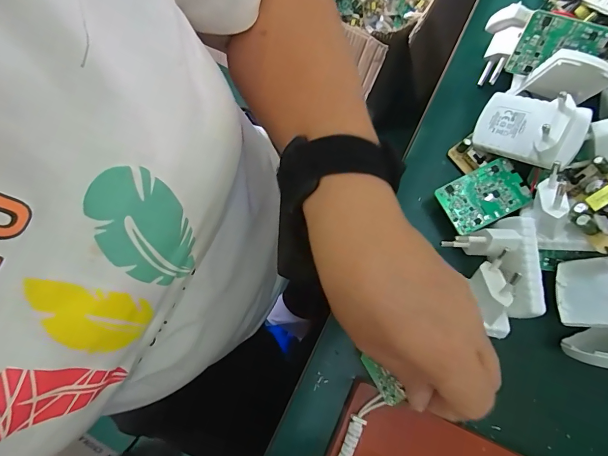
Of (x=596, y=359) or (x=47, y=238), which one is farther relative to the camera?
(x=596, y=359)

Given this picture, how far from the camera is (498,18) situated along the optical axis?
0.830ft

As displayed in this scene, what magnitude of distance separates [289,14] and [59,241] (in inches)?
6.77

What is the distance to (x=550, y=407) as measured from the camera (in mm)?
235

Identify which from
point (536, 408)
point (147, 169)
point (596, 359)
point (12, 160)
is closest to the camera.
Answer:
point (12, 160)

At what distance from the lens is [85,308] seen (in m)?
0.151

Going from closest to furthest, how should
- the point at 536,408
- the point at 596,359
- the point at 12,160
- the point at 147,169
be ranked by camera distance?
the point at 12,160
the point at 147,169
the point at 596,359
the point at 536,408

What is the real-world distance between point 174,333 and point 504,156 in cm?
24.9

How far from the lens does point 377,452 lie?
8.90 inches

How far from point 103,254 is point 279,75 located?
0.481 feet

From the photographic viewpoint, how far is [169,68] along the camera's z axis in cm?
14.8

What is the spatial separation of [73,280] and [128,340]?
0.156ft

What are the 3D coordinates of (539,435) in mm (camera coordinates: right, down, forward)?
(147, 129, 232)

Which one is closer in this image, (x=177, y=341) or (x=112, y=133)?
(x=112, y=133)

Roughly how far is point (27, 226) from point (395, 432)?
8.80 inches

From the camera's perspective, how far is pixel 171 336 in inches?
9.62

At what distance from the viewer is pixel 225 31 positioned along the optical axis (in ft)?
0.693

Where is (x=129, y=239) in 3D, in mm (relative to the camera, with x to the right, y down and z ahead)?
(-72, 4, 152)

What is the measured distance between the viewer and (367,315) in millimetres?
165

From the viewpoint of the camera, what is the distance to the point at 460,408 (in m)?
0.165

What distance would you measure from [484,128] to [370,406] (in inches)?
7.72

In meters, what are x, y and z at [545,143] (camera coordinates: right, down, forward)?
(0.140, -0.049, 0.215)

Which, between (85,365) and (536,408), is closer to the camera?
(85,365)
